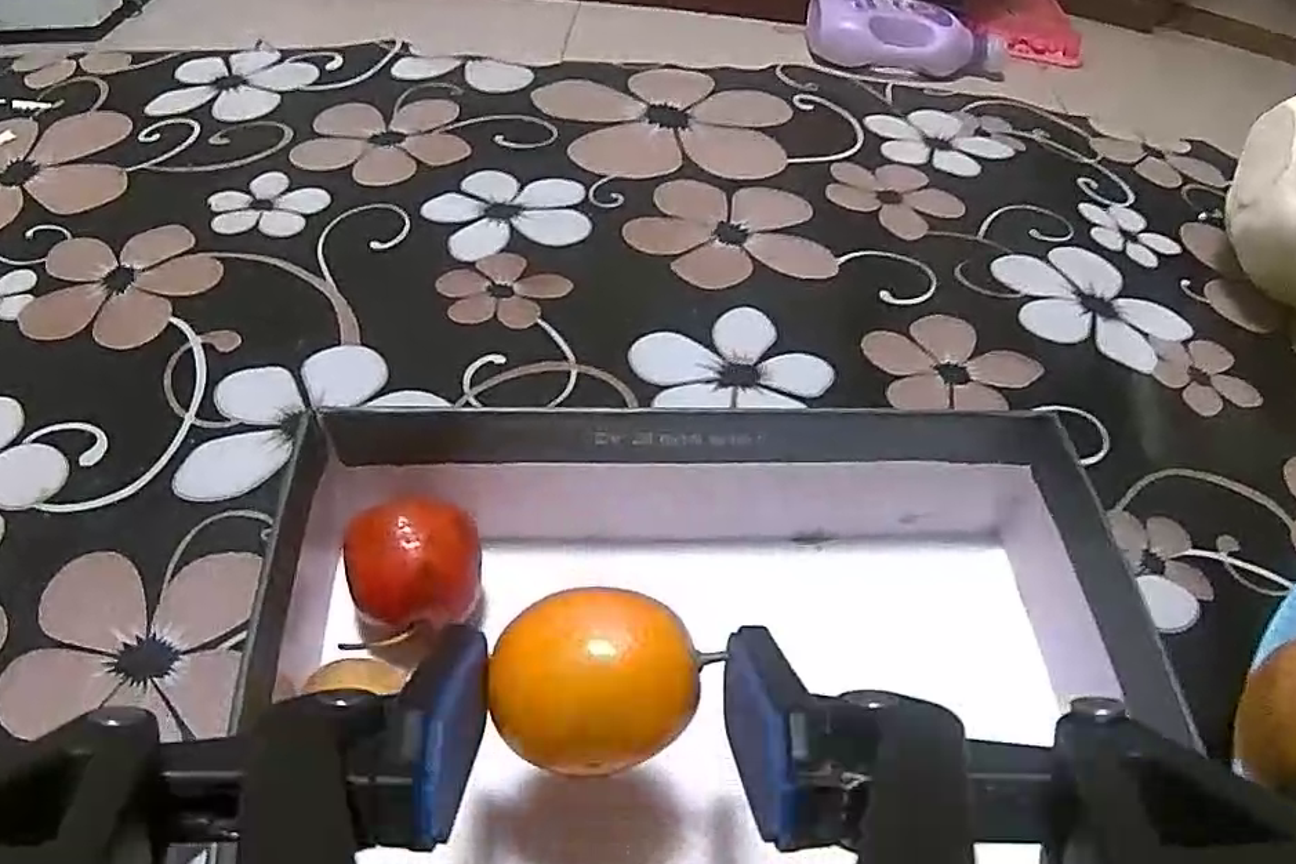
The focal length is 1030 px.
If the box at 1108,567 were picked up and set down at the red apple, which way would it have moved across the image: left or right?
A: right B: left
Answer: B
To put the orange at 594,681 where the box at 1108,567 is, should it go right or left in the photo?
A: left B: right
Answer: B
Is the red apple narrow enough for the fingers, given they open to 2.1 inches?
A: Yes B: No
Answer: A
